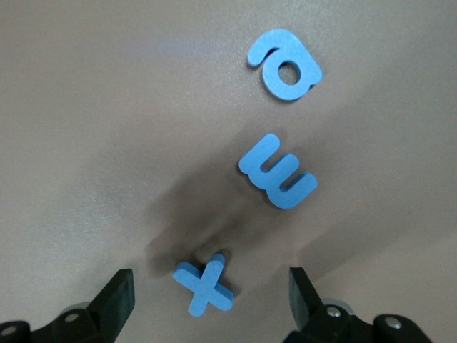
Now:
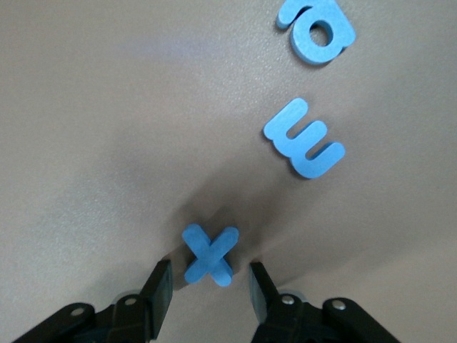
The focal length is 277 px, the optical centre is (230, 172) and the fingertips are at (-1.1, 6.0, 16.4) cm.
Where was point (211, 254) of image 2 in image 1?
[204, 285]
